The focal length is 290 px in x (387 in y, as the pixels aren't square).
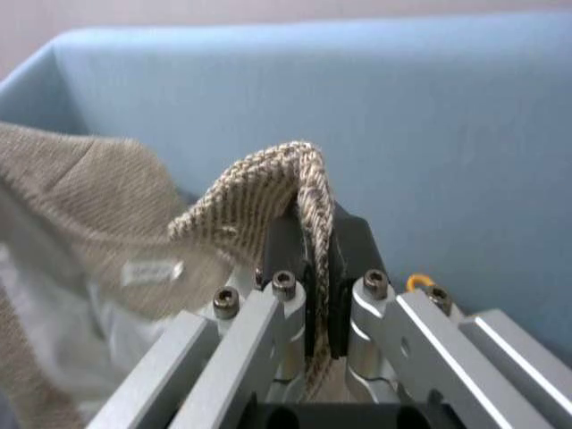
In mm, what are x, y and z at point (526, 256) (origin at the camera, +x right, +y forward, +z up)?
(411, 483, -52)

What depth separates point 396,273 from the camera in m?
0.63

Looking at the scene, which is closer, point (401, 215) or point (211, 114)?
point (401, 215)

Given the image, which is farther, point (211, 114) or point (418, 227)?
point (211, 114)

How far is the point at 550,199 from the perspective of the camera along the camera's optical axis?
0.44m

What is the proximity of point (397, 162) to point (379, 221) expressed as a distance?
4.21 inches

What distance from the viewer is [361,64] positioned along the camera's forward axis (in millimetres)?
534

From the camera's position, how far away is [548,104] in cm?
40.6

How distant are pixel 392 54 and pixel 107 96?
103.3 centimetres

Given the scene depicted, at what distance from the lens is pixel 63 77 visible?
3.811 feet

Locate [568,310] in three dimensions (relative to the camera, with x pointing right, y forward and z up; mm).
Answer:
(475, 477, -118)

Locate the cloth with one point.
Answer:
[286,197]

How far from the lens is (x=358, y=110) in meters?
0.56

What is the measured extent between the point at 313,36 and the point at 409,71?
208 mm

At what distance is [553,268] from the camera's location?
1.535 feet

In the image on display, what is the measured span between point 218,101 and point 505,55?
609mm

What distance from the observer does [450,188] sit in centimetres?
51.4
